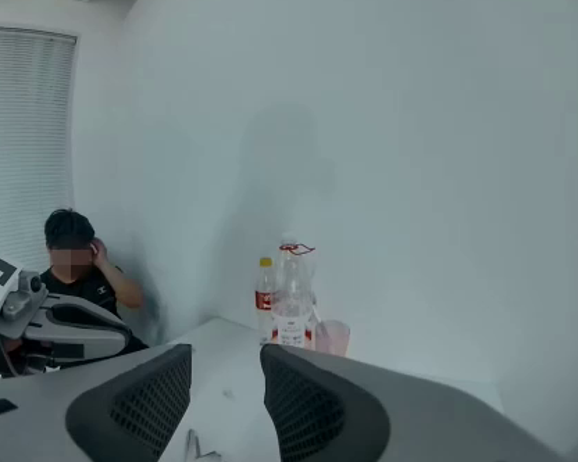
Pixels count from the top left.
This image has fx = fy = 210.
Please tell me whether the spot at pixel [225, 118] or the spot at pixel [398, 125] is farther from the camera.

The spot at pixel [225, 118].

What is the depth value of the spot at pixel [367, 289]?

18.0 inches.

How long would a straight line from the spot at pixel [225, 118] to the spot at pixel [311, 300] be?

20.7 inches.

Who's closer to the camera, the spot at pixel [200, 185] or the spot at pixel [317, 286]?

The spot at pixel [317, 286].

